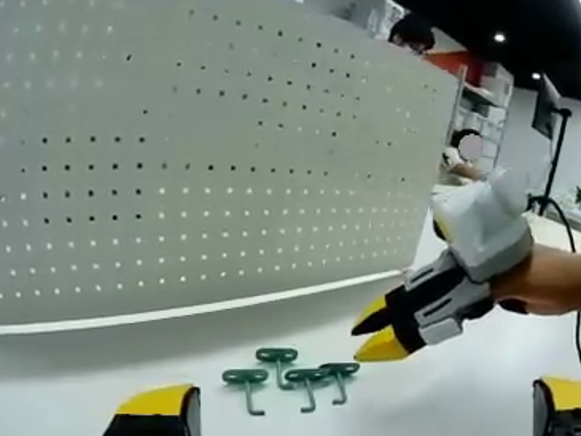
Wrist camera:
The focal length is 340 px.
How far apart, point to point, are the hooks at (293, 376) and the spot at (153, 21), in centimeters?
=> 36.2 centimeters
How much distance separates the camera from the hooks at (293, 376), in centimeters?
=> 29.8 centimeters
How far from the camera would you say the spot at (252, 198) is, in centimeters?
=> 38.8 centimeters
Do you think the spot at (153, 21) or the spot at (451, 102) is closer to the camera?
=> The spot at (153, 21)
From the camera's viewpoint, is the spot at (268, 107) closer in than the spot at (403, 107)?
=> Yes
